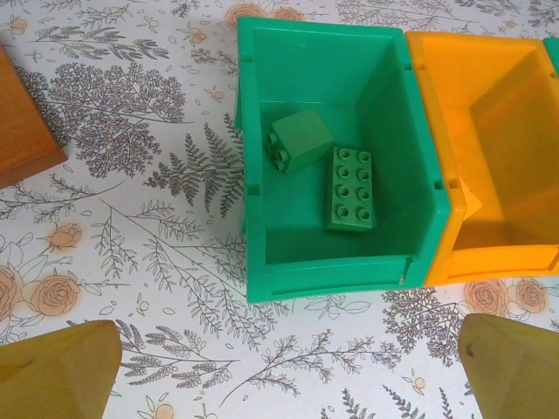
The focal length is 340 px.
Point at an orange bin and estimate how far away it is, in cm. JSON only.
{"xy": [490, 89], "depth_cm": 30.1}
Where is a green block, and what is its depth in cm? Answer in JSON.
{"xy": [300, 139], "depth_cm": 25.6}
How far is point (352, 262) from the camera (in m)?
0.215
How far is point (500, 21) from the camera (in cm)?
39.0
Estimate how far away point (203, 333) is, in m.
0.229
